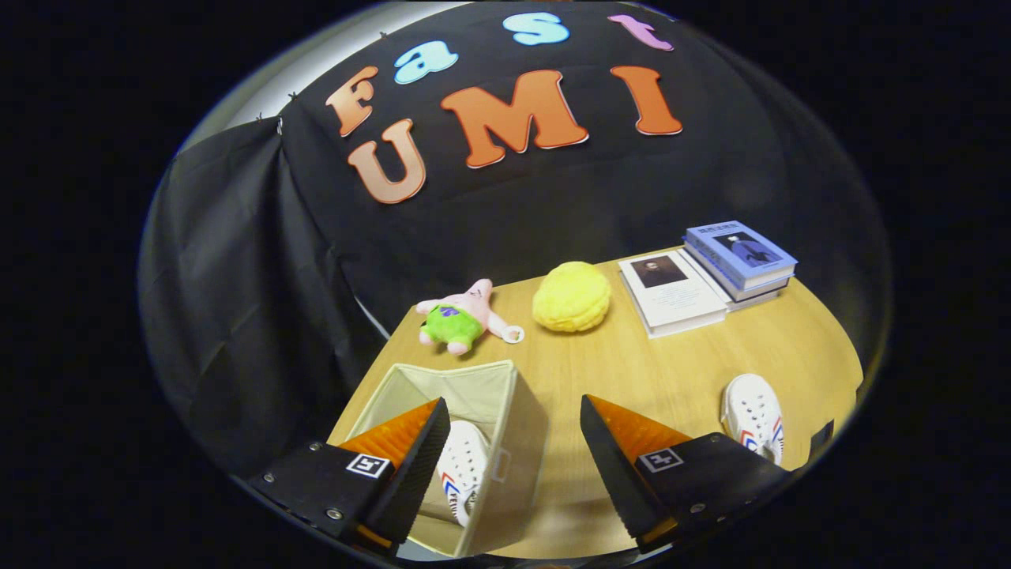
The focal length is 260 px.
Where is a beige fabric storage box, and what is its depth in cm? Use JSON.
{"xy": [516, 412], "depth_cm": 22.9}
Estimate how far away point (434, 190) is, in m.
0.708
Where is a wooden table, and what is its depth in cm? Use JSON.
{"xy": [671, 363], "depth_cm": 34.9}
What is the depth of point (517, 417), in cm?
22.9
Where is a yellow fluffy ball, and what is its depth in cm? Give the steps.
Position in the image: (570, 295)
Edge pixels: (532, 297), (610, 297)
Apparent size = 610 - 532 = 78 px
True size ≈ 14.7 cm
Depth = focal length × true size / apparent size = 260 × 14.7 / 78 = 49.0 cm
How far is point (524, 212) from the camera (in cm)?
72.2
